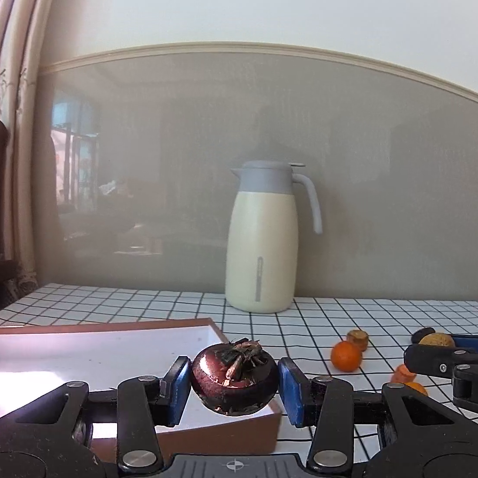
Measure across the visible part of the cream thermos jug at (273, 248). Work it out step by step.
Physical span ≈ 26.5 cm
Edges: (270, 312), (279, 161)
Span in pixels = √((279 - 270)² + (312 - 161)²) = 151 px
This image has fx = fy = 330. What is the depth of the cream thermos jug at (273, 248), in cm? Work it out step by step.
Depth = focal length × physical span / span in pixels = 330 × 26.5 / 151 = 57.9 cm
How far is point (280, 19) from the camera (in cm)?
56.7
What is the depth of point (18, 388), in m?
0.293
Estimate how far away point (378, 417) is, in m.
0.089
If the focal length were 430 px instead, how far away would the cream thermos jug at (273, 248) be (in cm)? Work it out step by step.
Depth = focal length × physical span / span in pixels = 430 × 26.5 / 151 = 75.5 cm
